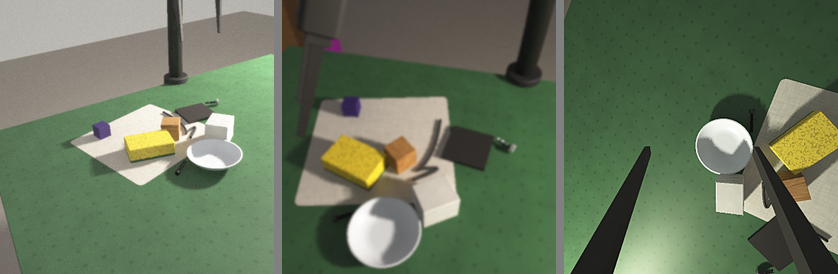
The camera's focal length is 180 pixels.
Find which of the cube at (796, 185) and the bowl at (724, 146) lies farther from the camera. The bowl.
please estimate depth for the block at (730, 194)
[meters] 0.382 meters.
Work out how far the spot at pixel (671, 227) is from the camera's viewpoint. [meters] 0.497 meters.
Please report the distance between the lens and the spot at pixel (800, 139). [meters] 0.355 meters.
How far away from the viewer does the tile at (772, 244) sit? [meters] 0.427 meters.
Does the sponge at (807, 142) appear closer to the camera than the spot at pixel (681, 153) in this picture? Yes.
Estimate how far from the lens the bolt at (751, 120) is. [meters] 0.399 meters.
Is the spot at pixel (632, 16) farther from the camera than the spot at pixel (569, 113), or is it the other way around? The spot at pixel (569, 113).
